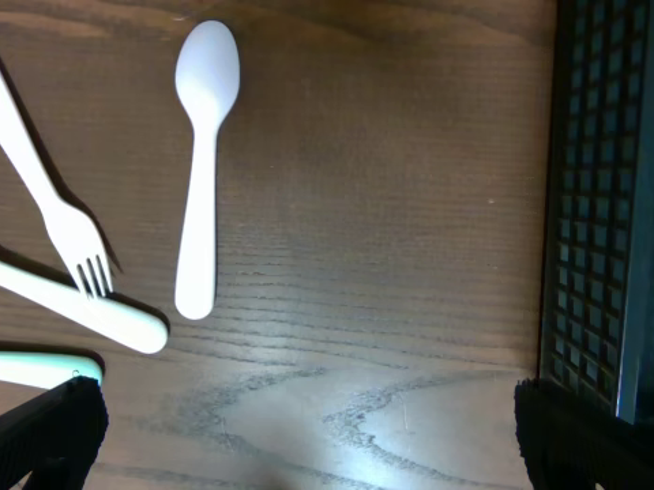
The vector from the surface at [85, 66] to the surface at [615, 313] has a length of 28.0 cm.
The estimated depth of the surface at [85, 66] from the camera is 22.9 cm.
The surface at [615, 313] has a depth from the camera of 18.4 cm.
The range from the camera to the surface at [151, 37] is 22.9 cm.
Relative to the camera, the surface at [393, 234] sits at a depth of 24.9 cm.
In the real scene, the surface at [563, 195] and the surface at [314, 304] are separated by 14.3 cm, point to point.
Relative to the camera, the surface at [563, 195] sits at a depth of 23.1 cm.
